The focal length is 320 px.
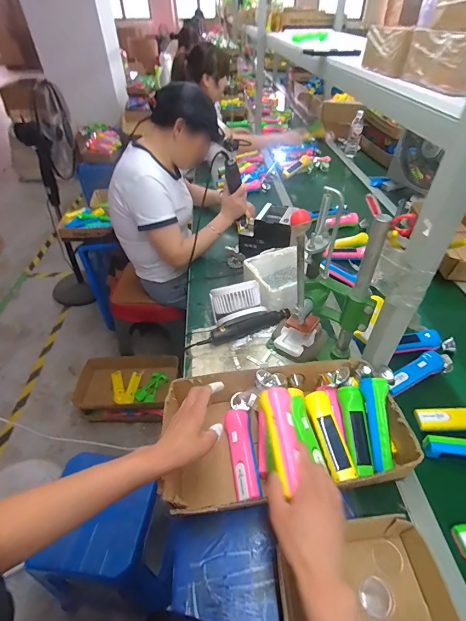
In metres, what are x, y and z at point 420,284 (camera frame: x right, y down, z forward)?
(0.310, -0.043, 0.516)

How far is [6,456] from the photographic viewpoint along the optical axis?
4.559 ft

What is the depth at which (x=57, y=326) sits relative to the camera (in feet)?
6.153

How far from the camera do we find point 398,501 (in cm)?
55.8

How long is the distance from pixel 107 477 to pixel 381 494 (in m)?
0.471

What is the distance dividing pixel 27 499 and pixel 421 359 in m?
0.765

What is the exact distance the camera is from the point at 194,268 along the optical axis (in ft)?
3.495

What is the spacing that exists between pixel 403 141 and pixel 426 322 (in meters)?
0.863

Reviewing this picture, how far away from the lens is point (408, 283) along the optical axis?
1.698 feet

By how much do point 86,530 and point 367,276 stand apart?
0.877m

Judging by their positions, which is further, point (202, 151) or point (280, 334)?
point (202, 151)

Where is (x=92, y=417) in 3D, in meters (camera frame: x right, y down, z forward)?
(-0.614, 0.467, 1.431)

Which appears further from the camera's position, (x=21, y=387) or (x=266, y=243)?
(x=21, y=387)

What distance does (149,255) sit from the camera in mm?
1133

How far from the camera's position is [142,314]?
4.429 feet

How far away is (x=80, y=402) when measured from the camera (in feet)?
4.531

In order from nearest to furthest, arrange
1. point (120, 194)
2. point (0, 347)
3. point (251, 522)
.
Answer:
1. point (251, 522)
2. point (120, 194)
3. point (0, 347)

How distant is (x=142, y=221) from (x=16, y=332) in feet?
4.397

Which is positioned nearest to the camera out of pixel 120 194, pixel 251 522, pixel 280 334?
pixel 251 522

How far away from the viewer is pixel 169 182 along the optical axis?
1.028 metres

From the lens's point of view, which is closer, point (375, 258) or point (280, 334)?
point (375, 258)

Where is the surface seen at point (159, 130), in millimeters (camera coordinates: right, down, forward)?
(-227, -560, 993)

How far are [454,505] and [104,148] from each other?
2.628 m
